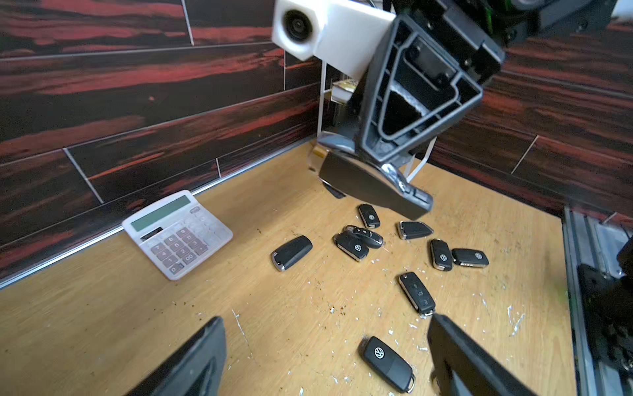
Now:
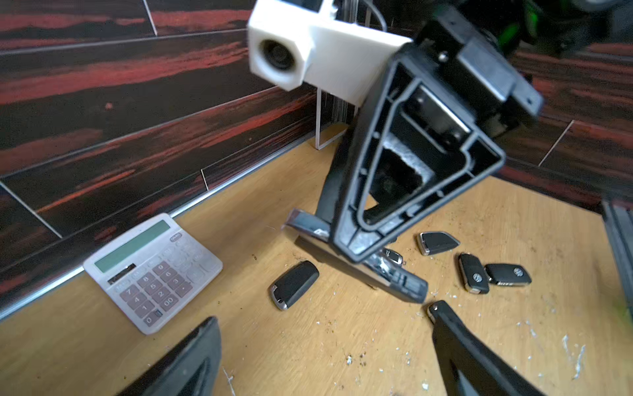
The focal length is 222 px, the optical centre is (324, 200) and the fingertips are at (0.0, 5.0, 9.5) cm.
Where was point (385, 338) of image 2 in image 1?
[362, 296]
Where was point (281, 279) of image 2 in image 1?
[280, 248]
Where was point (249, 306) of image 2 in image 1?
[253, 267]
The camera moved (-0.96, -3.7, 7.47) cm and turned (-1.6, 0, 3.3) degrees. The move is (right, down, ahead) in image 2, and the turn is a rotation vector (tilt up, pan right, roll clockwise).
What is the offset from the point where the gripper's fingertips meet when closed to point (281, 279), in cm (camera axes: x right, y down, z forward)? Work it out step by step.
In image 1: (280, 248)
Lens distortion: small
Corrected for the turn = (280, 248) rotated by (1.6, 0, -3.3) degrees = (283, 244)
Shift in y = 244 − 279 = -35 px
Pixels from centre = 244 − 200 = 44 px
Depth = (focal length × move down − pixels from centre × move ahead) / shift = (222 × (-3.7) − 44 × 7.47) / (-35) = (-821.4 − 328.68) / (-35) = -1150.08 / (-35) = 32.9 cm
Right of the camera ≈ -6.3 cm
Down from the camera ≈ 11.0 cm
From the fingertips = (right, down, depth) − fingertips = (-6.3, 11.0, 32.9) − (0.0, 5.0, 9.5) = (-6.3, 6.0, 23.4) cm
Between the fingers? no
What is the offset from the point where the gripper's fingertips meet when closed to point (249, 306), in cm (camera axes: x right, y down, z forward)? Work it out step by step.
In image 1: (253, 267)
Lens distortion: small
Corrected for the turn = (253, 267) rotated by (1.6, 0, -3.3) degrees = (257, 264)
Shift in y = 264 − 306 = -42 px
Pixels from centre = 264 − 200 = 64 px
Depth = (focal length × move down − pixels from centre × move ahead) / shift = (222 × (-3.7) − 64 × 7.47) / (-42) = (-821.4 − 478.08) / (-42) = -1299.48 / (-42) = 30.9 cm
Right of the camera ≈ -10.5 cm
Down from the camera ≈ 13.9 cm
From the fingertips = (right, down, depth) − fingertips = (-10.5, 13.9, 30.9) − (0.0, 5.0, 9.5) = (-10.5, 8.9, 21.4) cm
Between the fingers? no
